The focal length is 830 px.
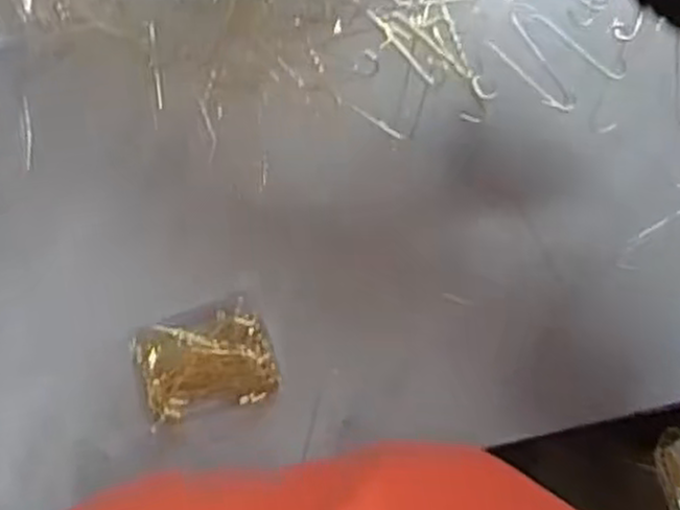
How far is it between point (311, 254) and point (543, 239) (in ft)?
0.437

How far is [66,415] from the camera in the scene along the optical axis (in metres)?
0.450

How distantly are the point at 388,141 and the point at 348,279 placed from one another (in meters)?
0.081

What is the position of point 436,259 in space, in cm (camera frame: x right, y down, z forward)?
(5.5, 0.3, 47.7)

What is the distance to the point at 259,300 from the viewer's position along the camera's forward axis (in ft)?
1.502

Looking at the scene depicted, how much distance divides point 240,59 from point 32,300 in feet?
0.579

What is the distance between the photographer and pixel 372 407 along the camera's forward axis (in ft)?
1.534

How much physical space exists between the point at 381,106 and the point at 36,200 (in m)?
0.199

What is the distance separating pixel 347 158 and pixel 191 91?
0.095 m

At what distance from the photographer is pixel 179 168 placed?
45.8 cm

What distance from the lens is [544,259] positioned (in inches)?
18.90

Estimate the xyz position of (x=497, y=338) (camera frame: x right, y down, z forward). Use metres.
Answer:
(0.089, 0.047, 0.476)

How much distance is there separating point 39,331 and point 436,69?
0.869ft

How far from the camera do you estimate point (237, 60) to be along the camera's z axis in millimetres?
466

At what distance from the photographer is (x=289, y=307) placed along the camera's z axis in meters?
0.463

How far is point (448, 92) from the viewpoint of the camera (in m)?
0.473

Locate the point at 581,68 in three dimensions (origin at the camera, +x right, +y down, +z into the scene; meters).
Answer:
(0.137, -0.106, 0.479)

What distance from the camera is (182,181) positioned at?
457 mm
